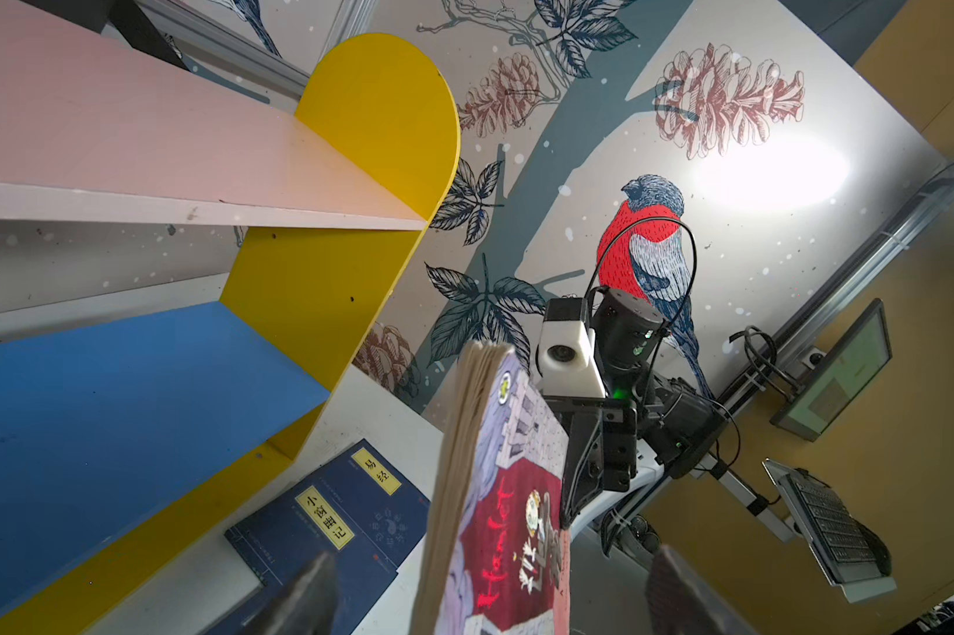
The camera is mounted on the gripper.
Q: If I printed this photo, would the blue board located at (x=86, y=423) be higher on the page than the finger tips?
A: Yes.
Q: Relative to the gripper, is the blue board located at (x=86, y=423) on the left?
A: Yes.
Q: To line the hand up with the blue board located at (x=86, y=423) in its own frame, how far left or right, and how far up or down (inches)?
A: 13.4in left; 4.8in down.
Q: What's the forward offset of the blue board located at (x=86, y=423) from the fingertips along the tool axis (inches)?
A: 8.4in.
